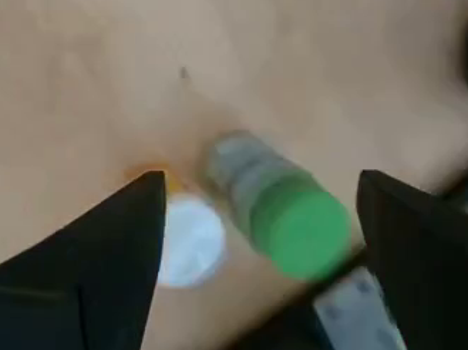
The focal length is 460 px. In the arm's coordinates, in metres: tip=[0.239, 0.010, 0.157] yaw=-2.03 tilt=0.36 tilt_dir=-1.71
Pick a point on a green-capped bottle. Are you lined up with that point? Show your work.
Green-capped bottle: pixel (279, 212)
Where the gripper would land: (137, 71)
Error right in the image ≈ 0.046 m
Error up in the image ≈ -0.051 m
Image right, in the arm's axes = (cos(yaw), sin(yaw)) = (cos(-2.03), sin(-2.03)) = (-0.443, -0.896)
Image up, in the arm's axes = (-sin(yaw), cos(yaw)) = (0.896, -0.443)
Move = error right × image right + error up × image up = 0.046 × (-0.443, -0.896) + (-0.051) × (0.896, -0.443) = (-0.066, -0.019) m
Goal = tip + move = (0.239, 0.010) + (-0.066, -0.019) = (0.173, -0.009) m
Distance to move = √((-0.066)² + (-0.019)²) = 0.069 m
Lined up (within 0.02 m)? 0.069 ≥ 0.02, so no
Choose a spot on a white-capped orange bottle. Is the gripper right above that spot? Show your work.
White-capped orange bottle: pixel (185, 238)
Where the gripper would land: (137, 71)
Error right in the image ≈ 0.010 m
Error up in the image ≈ -0.072 m
Image right, in the arm's axes = (cos(yaw), sin(yaw)) = (cos(-2.03), sin(-2.03)) = (-0.443, -0.896)
Image up, in the arm's axes = (-sin(yaw), cos(yaw)) = (0.896, -0.443)
Move = error right × image right + error up × image up = 0.010 × (-0.443, -0.896) + (-0.072) × (0.896, -0.443) = (-0.069, 0.023) m
Goal = tip + move = (0.239, 0.010) + (-0.069, 0.023) = (0.170, 0.033) m
Distance to move = √((-0.069)² + 0.023²) = 0.073 m
Lined up (within 0.02 m)? 0.073 ≥ 0.02, so no
